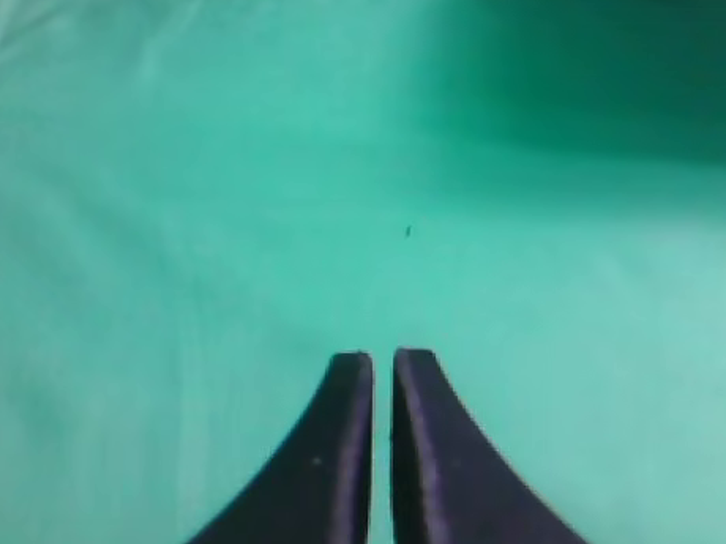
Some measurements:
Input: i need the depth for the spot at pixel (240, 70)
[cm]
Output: Approximately 55.1 cm.
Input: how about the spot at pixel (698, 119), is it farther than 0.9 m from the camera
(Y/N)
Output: N
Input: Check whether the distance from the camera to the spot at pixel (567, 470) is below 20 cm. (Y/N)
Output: N
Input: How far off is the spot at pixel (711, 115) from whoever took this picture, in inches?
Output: 19.2 in from the camera.
